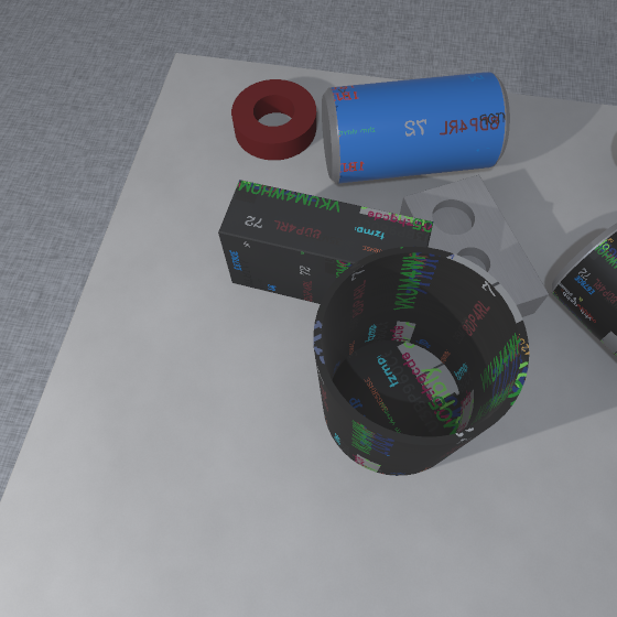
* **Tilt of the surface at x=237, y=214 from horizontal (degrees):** 0 deg
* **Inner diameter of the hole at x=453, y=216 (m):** 0.029 metres
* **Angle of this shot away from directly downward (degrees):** 26 deg
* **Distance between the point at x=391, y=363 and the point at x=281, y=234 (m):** 0.109 metres
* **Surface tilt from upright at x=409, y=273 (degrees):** 3 deg
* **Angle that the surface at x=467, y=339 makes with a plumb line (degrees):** 3 deg
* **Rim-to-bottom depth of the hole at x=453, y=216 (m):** 0.009 metres
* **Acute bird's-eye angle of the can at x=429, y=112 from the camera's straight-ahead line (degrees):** 85 deg
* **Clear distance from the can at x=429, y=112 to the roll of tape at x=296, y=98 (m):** 0.007 metres
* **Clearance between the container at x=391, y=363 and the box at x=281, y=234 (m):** 0.007 metres
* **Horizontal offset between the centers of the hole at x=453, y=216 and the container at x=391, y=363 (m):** 0.128 metres
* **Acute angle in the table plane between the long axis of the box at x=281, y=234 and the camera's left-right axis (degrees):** 15 deg
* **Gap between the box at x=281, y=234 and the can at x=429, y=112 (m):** 0.045 metres
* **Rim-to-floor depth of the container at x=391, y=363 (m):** 0.102 metres
